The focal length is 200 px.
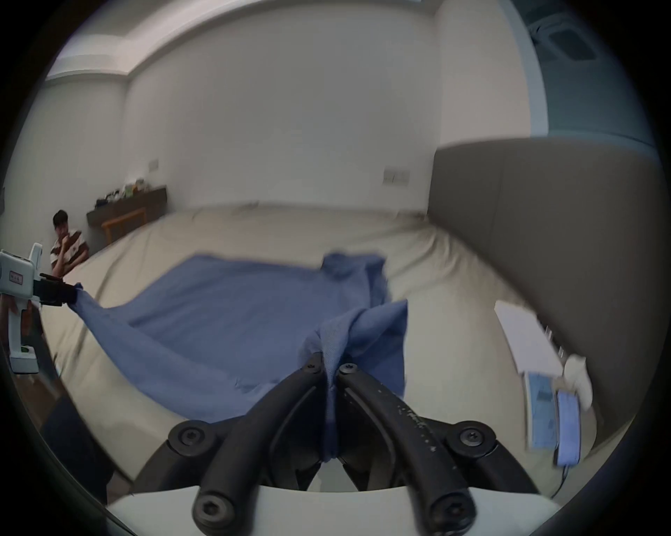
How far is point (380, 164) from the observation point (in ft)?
3.92

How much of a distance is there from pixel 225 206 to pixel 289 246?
3.457ft

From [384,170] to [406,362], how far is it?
1.25m

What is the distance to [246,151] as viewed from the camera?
1198mm

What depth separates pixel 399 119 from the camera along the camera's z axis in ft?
3.39

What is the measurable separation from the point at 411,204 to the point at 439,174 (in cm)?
31.7

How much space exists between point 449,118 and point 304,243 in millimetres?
1208

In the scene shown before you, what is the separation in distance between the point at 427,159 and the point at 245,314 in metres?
1.40

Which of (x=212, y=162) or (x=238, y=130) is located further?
(x=212, y=162)

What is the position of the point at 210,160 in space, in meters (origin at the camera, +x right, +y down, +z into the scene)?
(-1.002, -0.866, 1.224)

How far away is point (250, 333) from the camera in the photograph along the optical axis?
0.30 meters

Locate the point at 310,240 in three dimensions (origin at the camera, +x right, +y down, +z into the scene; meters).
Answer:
(-0.093, -0.103, 0.731)

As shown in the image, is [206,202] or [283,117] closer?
[283,117]

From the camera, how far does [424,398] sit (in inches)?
8.67

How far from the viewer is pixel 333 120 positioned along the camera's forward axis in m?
1.08

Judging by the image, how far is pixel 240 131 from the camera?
1125 millimetres

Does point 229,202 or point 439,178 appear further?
point 229,202

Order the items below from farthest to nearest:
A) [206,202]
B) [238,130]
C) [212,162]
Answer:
[206,202] → [212,162] → [238,130]

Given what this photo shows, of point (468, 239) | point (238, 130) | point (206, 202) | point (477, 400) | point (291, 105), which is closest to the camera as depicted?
point (477, 400)

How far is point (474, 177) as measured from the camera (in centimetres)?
65.9

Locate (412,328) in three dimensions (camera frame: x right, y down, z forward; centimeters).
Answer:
(14.6, 11.4, 34.6)

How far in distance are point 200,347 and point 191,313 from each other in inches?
4.20

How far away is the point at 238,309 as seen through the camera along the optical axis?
13.64 inches
